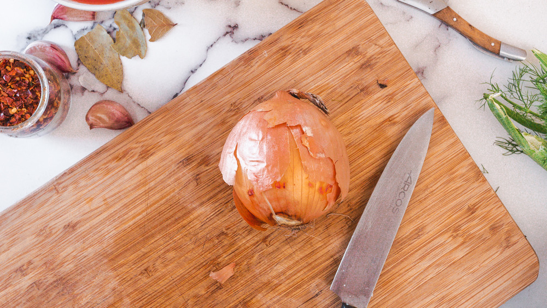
How big is the dried bay leaf at (100, 57) along its longest side in centimetres?
approximately 4.9 centimeters

Judging by the image, how wide do you think the dried bay leaf at (100, 57) is in centimetres?
approximately 2.4 centimeters

Roughly how long would you say the garlic clove at (50, 54) is in centimetres?
approximately 3.9 centimeters

